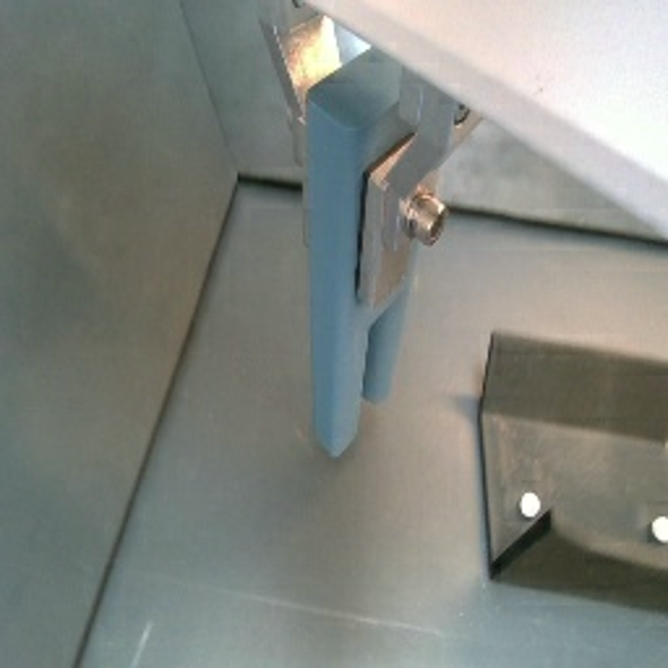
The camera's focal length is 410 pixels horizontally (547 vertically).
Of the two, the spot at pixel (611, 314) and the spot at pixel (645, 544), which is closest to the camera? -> For the spot at pixel (611, 314) versus the spot at pixel (645, 544), closer to the camera is the spot at pixel (645, 544).
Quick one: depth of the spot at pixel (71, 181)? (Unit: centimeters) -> Along the camera's viewing axis, the spot at pixel (71, 181) is 24.7 cm out.
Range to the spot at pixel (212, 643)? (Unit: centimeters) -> The spot at pixel (212, 643) has a depth from the camera of 21.2 cm.
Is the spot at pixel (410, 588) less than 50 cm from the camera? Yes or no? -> Yes
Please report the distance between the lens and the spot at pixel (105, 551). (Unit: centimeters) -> The spot at pixel (105, 551) appears at a camera distance of 22.1 cm.
